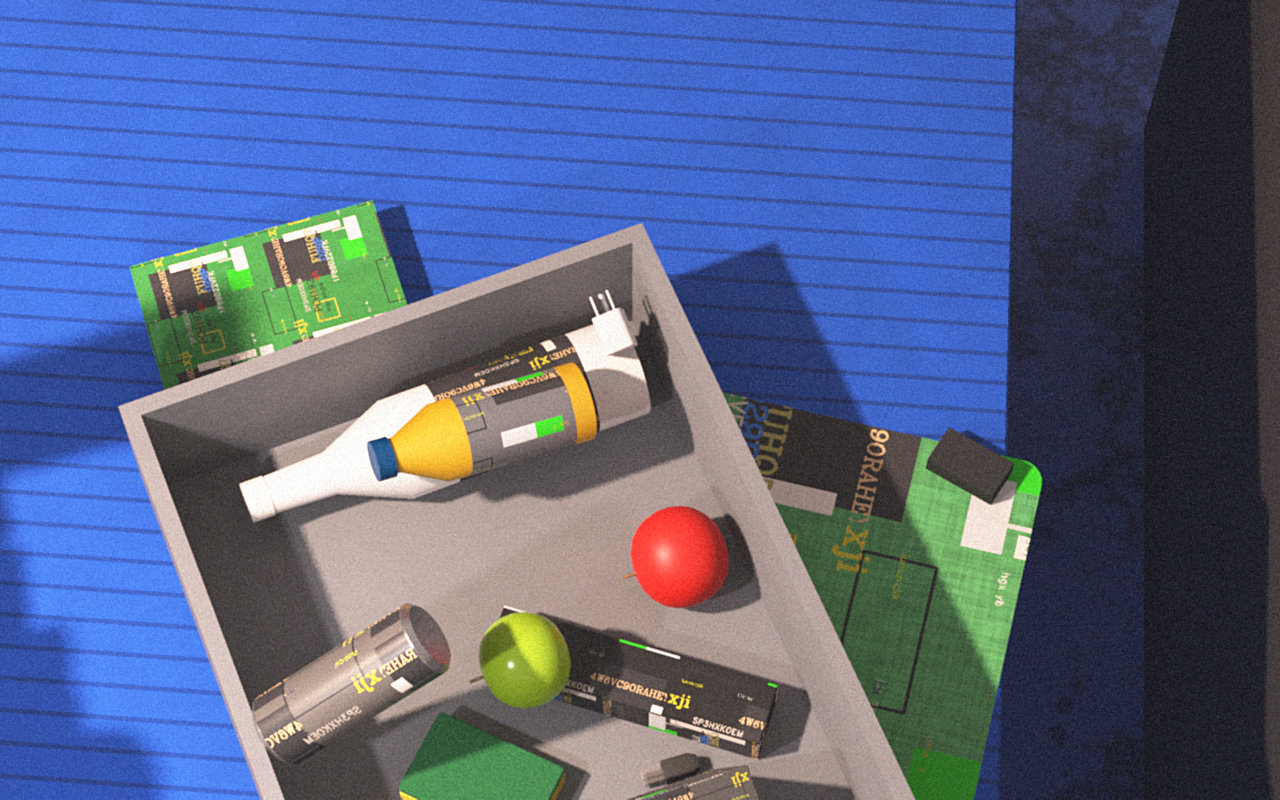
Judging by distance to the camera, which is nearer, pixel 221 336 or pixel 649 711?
pixel 649 711

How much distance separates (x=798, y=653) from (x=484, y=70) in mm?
571

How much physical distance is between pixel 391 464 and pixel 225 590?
179 millimetres

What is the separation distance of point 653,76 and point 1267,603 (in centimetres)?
65.6

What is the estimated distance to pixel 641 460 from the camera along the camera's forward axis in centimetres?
225.9

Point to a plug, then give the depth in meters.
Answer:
[613, 327], 2.185 meters

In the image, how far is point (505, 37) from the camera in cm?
243.6

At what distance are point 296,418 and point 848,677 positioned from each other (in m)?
0.469

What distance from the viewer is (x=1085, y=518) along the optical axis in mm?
3242

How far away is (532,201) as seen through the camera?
2.366 metres

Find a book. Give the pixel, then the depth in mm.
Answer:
(265, 291), 2293 mm

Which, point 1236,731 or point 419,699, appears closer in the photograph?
point 419,699

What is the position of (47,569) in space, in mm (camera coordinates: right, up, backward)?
(-433, -124, -2220)

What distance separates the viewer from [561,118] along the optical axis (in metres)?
2.401

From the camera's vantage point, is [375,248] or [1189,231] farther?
[1189,231]

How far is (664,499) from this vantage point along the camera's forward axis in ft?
7.362

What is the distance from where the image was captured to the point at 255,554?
2.223 m

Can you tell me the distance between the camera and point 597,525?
7.330ft

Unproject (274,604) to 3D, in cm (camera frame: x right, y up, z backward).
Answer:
(-26.5, -14.8, -220.4)
